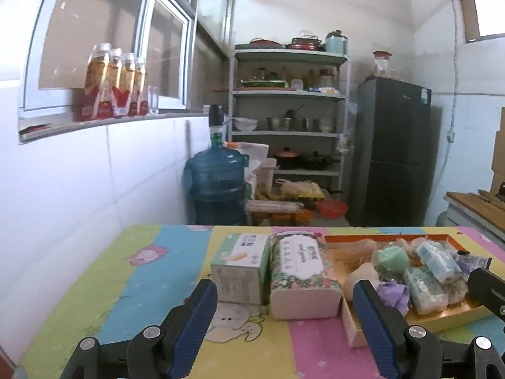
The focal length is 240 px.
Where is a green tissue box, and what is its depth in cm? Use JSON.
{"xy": [241, 269], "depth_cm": 29.3}
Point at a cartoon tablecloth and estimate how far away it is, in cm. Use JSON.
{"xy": [154, 288], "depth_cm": 32.8}
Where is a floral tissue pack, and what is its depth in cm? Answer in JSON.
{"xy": [304, 280], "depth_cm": 28.1}
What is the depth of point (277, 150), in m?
2.243
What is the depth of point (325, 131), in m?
2.181
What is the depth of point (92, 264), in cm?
36.3
